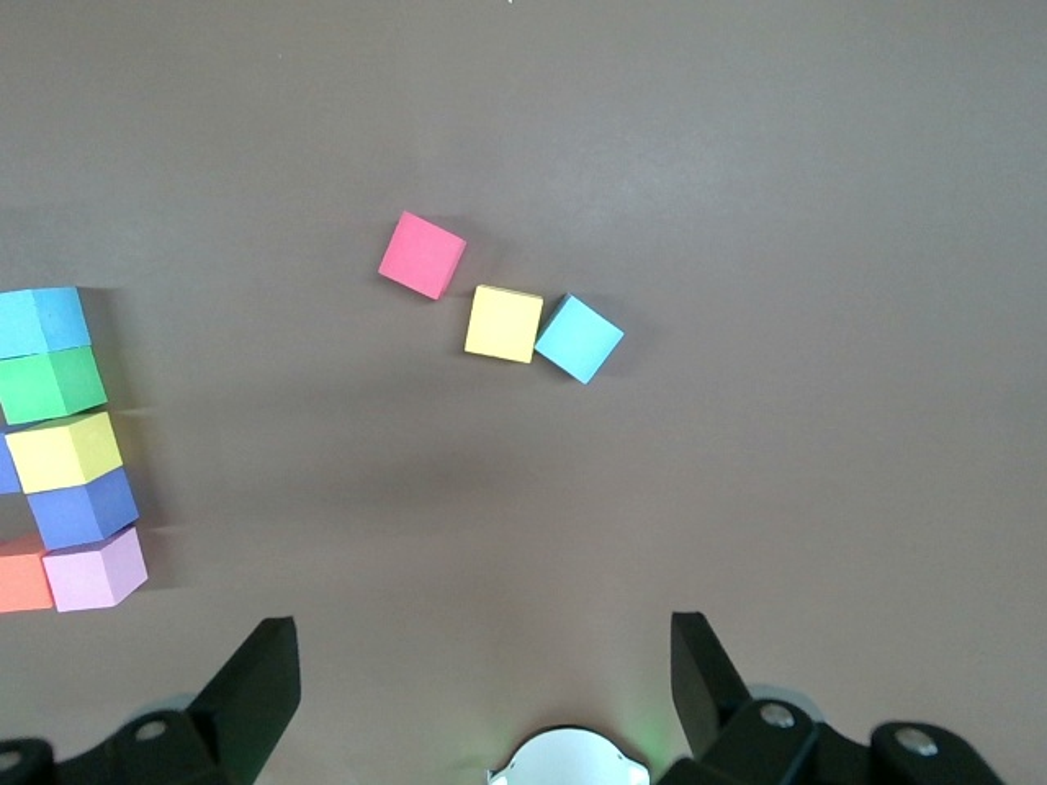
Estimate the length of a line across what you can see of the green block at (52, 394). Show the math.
Real size ≈ 6.0 cm
Edges: (46, 354), (56, 417)
Size in the image = √((56 − 46)² + (417 − 354)²) = 64 px
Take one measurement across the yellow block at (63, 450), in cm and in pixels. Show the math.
Real size ≈ 6.5 cm
Edges: (55, 421), (74, 485)
Size in the image = √((74 − 55)² + (485 − 421)²) = 67 px
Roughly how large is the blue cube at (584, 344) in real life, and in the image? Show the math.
Real size ≈ 6.2 cm
Edges: (550, 320), (605, 359)
Size in the image = √((605 − 550)² + (359 − 320)²) = 67 px
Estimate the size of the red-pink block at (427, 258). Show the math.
Real size ≈ 6.1 cm
Edges: (391, 242), (453, 270)
Size in the image = √((453 − 391)² + (270 − 242)²) = 68 px
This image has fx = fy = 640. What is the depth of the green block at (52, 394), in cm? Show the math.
Distance from the camera = focal length × real size / size in the image = 640 × 6.0 / 64 = 60.0 cm
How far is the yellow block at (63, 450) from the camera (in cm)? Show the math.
Distance from the camera = focal length × real size / size in the image = 640 × 6.5 / 67 = 62.1 cm
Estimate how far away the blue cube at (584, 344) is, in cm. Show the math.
Distance from the camera = focal length × real size / size in the image = 640 × 6.2 / 67 = 59.2 cm
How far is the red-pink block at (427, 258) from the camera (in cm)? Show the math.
Distance from the camera = focal length × real size / size in the image = 640 × 6.1 / 68 = 57.4 cm
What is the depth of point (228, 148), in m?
0.603
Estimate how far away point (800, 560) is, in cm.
68.6
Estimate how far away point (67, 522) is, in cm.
62.2
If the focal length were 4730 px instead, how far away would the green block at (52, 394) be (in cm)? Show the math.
Distance from the camera = focal length × real size / size in the image = 4730 × 6.0 / 64 = 443.4 cm
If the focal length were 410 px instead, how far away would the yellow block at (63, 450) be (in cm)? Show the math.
Distance from the camera = focal length × real size / size in the image = 410 × 6.5 / 67 = 39.8 cm
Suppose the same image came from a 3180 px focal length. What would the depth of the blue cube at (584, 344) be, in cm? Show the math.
Distance from the camera = focal length × real size / size in the image = 3180 × 6.2 / 67 = 294.3 cm
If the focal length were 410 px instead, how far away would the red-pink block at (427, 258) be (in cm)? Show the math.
Distance from the camera = focal length × real size / size in the image = 410 × 6.1 / 68 = 36.8 cm
